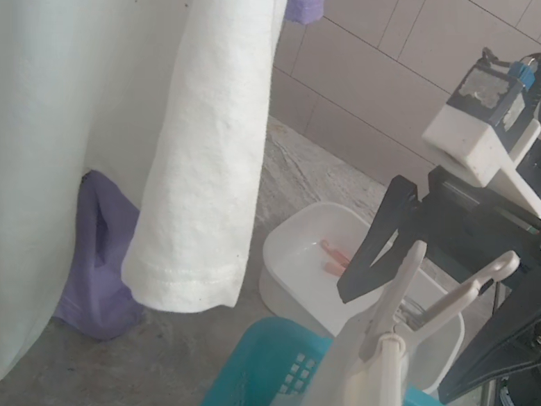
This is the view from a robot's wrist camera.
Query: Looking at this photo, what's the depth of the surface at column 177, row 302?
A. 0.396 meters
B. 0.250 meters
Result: B.
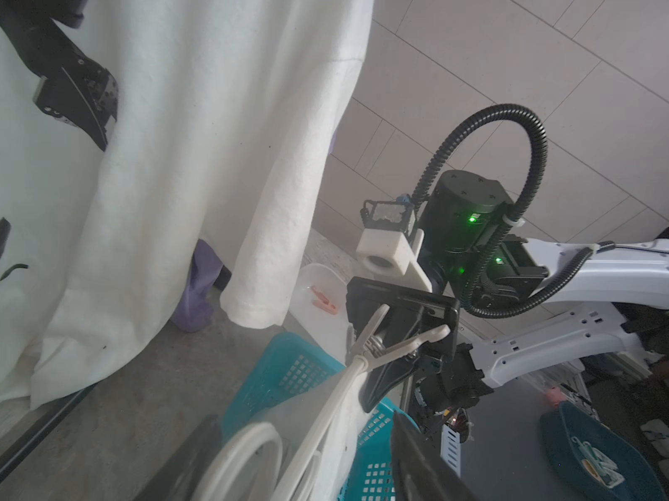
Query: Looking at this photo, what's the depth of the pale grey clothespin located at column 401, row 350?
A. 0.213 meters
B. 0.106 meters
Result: A.
